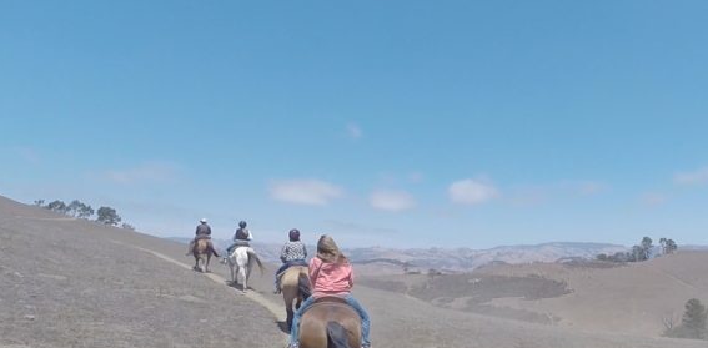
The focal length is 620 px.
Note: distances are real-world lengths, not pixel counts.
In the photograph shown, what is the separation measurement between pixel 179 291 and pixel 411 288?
5417 centimetres

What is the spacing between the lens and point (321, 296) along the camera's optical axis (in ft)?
27.2

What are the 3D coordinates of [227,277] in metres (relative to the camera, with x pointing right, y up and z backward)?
(-4.29, -3.55, -22.51)

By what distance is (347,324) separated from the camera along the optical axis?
7.80 metres

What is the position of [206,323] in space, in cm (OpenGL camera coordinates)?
(-298, -305, -1345)

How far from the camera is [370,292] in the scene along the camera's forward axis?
29.5 meters

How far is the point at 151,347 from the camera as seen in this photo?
10.9 meters

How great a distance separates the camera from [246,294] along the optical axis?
18.2m

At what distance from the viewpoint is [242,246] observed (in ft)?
61.5

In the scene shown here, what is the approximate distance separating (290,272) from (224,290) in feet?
21.5

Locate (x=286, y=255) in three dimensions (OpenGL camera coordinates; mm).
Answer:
(-1383, -1693, -13593)

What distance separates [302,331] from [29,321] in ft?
20.3

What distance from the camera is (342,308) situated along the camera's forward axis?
8.00 m

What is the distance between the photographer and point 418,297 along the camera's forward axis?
205ft

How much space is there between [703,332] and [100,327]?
28433 mm

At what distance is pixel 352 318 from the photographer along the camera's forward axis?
7932mm

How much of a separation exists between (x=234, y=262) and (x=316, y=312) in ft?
37.7
